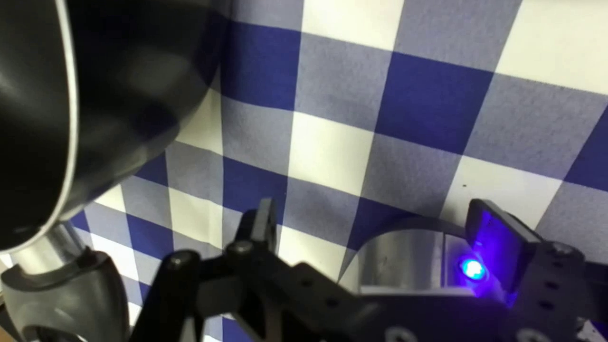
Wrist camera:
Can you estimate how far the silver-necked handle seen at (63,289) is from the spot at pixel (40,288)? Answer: 0.6 inches
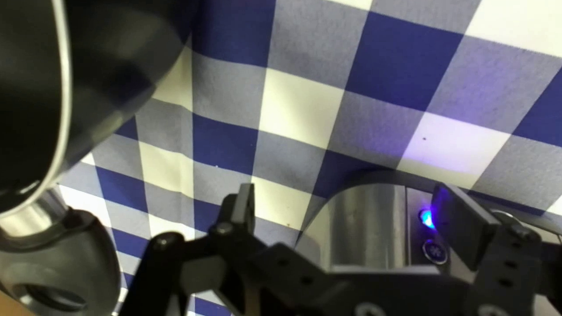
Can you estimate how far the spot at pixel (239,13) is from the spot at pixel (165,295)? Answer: 5.1 inches
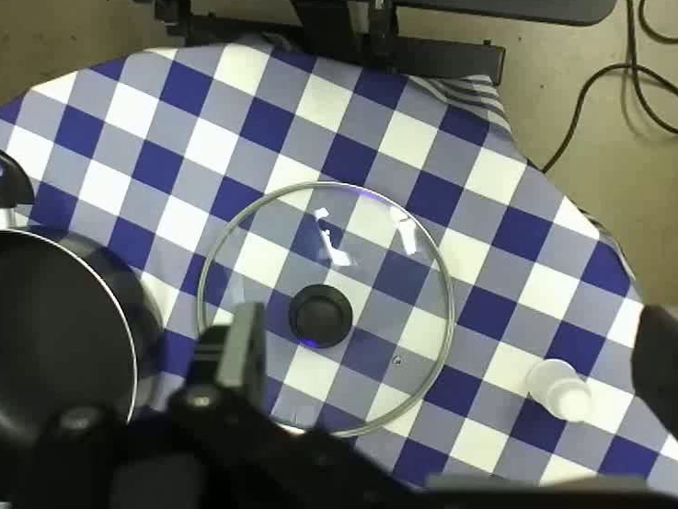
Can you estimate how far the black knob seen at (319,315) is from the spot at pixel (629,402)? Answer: 11.5 inches
